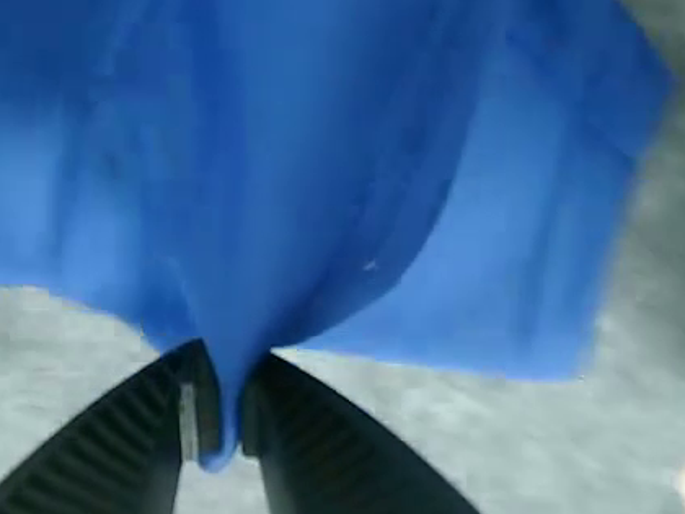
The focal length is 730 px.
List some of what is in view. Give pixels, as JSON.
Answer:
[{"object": "blue shirt", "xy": [237, 85]}]

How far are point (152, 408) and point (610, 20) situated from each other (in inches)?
5.48

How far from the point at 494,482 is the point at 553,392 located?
0.04m

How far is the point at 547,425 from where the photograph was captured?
235mm

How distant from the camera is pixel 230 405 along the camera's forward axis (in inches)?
4.92

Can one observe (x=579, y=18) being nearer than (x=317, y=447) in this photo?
No

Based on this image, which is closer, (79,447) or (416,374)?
(79,447)

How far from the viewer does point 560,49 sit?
0.18 m

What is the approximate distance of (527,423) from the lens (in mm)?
234

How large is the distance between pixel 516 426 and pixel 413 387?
3.5 centimetres

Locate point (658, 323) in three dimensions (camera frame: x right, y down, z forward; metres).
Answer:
(0.090, 0.019, 0.223)

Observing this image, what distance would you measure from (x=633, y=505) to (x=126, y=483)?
20.1cm

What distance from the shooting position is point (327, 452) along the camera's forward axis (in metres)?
0.10

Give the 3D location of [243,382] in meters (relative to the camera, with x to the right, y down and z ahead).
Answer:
(-0.017, 0.022, 0.129)

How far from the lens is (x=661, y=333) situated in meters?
0.23

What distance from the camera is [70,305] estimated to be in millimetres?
208

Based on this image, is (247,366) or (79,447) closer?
(79,447)

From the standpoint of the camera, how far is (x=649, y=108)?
7.57 inches
